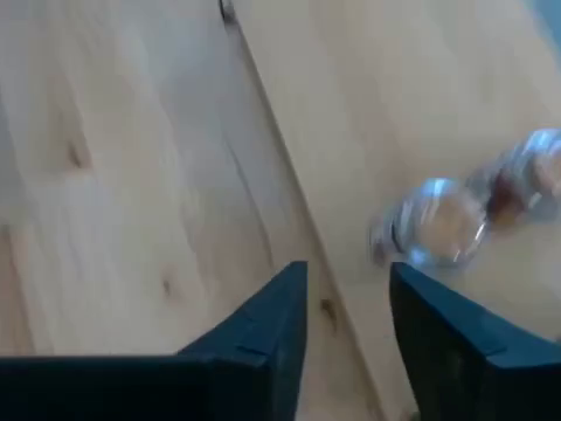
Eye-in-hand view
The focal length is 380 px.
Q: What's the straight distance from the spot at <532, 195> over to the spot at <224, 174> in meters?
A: 0.181 meters.
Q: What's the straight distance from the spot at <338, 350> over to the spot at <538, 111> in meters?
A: 0.198 meters.
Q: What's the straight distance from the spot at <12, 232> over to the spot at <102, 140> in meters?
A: 0.078 meters.
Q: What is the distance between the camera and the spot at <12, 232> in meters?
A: 0.249 meters.
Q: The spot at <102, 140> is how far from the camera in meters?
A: 0.263 meters.
